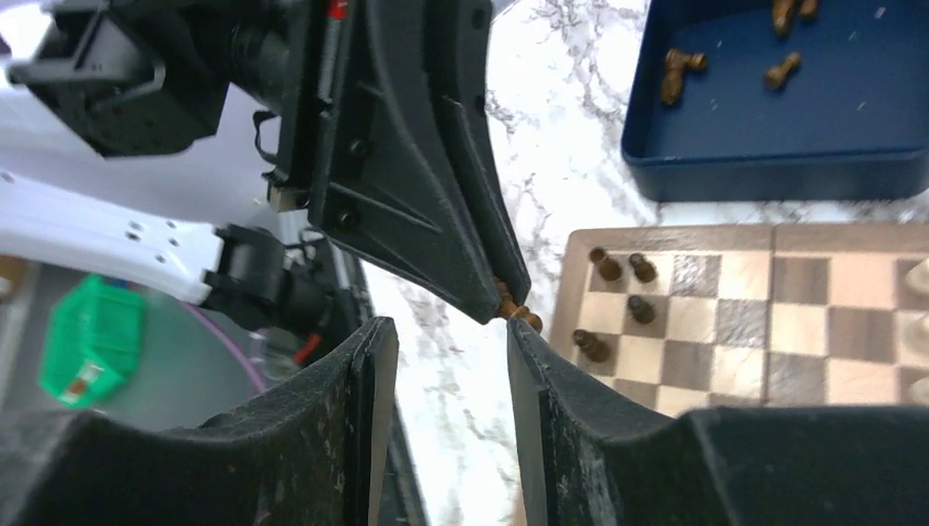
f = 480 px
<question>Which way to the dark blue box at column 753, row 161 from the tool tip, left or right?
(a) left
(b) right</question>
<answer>(b) right</answer>
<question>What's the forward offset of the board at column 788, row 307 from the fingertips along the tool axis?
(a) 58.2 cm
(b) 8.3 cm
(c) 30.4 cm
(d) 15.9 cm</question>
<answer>(b) 8.3 cm</answer>
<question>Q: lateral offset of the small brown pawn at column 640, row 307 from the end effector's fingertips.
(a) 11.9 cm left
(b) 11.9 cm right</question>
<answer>(b) 11.9 cm right</answer>
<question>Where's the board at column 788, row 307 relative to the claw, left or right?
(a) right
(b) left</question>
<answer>(a) right</answer>
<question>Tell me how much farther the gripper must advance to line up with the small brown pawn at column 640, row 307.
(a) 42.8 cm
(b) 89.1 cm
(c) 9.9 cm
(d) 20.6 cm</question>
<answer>(c) 9.9 cm</answer>
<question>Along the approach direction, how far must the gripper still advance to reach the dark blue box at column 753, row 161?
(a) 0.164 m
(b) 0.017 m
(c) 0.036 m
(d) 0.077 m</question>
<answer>(a) 0.164 m</answer>
